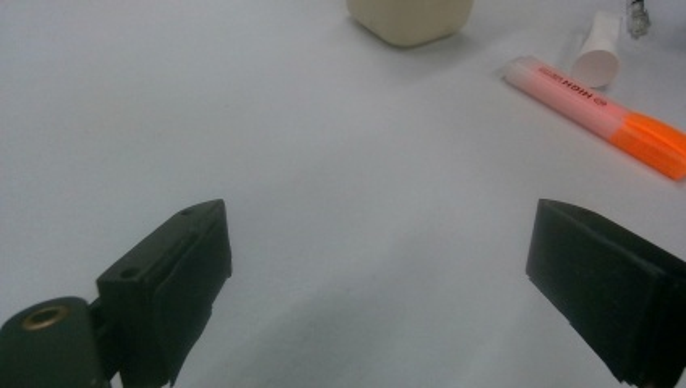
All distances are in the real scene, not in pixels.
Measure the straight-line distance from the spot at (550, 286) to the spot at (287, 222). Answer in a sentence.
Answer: The spot at (287, 222) lies at a distance from the spot at (550, 286) of about 11.0 cm.
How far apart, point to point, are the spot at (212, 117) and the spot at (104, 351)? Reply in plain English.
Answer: Straight-line distance, the spot at (212, 117) to the spot at (104, 351): 17.1 cm.
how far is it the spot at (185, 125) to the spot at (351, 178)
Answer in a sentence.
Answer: The distance of the spot at (185, 125) from the spot at (351, 178) is about 10.3 cm.
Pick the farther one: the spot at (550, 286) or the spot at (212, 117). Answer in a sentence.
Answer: Of the spot at (550, 286) and the spot at (212, 117), the one sitting further away is the spot at (212, 117).
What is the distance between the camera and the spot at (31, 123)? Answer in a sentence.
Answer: The spot at (31, 123) is at a depth of 19.8 cm.
